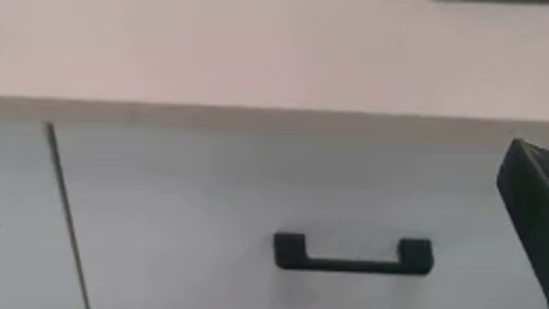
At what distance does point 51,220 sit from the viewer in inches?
17.29

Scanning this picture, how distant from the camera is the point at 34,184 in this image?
0.41 metres

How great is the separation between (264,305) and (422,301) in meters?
0.12

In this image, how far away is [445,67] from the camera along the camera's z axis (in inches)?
15.71

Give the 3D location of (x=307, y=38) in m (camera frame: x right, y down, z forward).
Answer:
(0.018, -0.066, 0.404)

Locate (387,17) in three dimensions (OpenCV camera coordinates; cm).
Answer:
(6.7, -8.2, 42.8)

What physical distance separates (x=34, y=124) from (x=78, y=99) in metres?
0.04

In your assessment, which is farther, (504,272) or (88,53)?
(504,272)

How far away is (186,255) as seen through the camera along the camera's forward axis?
1.575 feet

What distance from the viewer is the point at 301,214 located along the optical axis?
0.45 metres

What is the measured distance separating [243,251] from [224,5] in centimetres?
17.0

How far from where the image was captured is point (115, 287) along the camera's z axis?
507 mm

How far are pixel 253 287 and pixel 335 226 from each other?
0.09 meters

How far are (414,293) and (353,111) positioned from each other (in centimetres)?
22.2

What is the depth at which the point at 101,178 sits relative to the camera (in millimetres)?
411

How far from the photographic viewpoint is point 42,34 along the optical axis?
382mm

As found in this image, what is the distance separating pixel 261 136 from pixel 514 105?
0.14 meters

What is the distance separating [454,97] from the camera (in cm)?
38.2

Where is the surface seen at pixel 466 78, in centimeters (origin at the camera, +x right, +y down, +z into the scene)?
(10.5, -4.2, 39.5)
